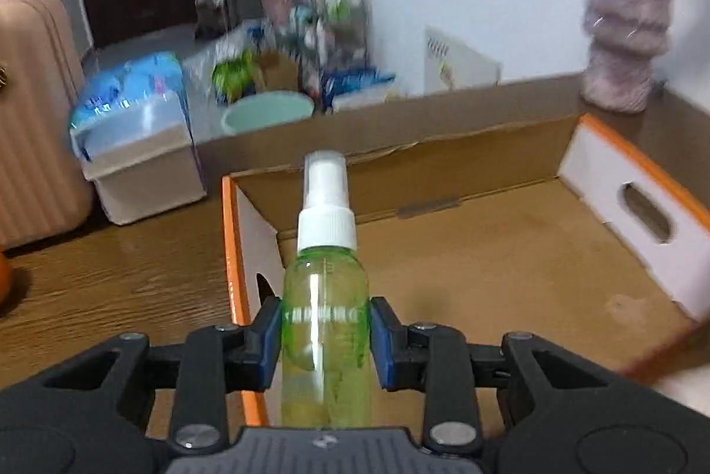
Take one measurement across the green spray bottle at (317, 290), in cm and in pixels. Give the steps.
Physical size ≈ 2.8 cm
Endpoints: (283, 290), (369, 290)
Size in pixels = 369 - 283 = 86 px
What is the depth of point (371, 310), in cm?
13.5
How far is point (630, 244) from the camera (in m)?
0.30
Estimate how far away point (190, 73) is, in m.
2.47
